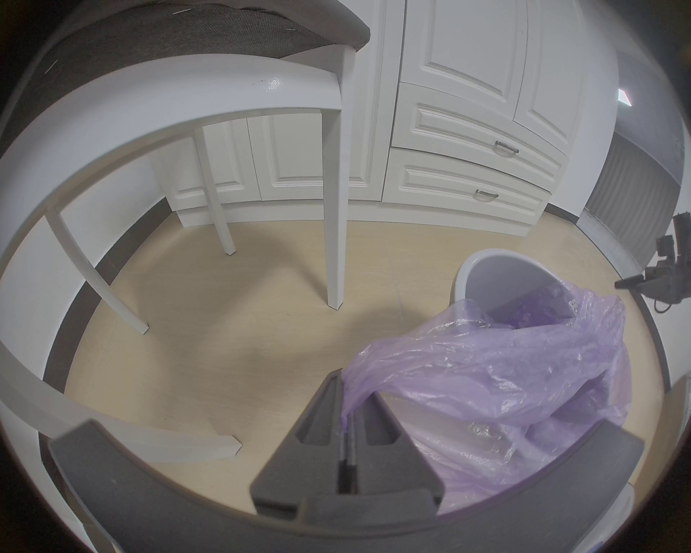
How far does the camera sit from pixel [290, 275]? Answer in cm. Tell me briefly.
=> Approximately 46.0 cm.
How far from the camera would you say pixel [271, 200] is? Answer in cm. Answer in a sentence.
=> Pixel [271, 200] sits about 57.4 cm away.
I'm trying to tell which is farther from the camera, pixel [466, 126] or pixel [197, 381]. Answer in a sentence.
=> Pixel [466, 126] is deeper.
Which is the more distant of pixel [506, 280] and pixel [438, 208]? Answer in a sentence.
=> The more distant is pixel [438, 208].
How far back from the lens is pixel [357, 170]? Answer in cm. Tell me briefly.
=> Looks like 51.5 cm.
